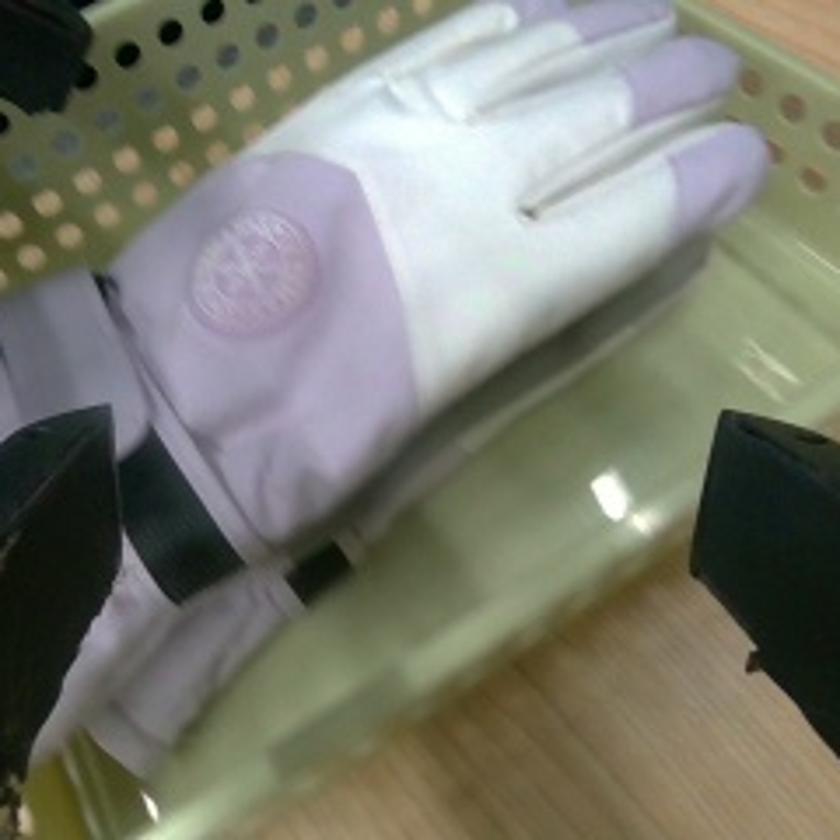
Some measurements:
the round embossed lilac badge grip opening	0.028 m.
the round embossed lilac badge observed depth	0.169 m.
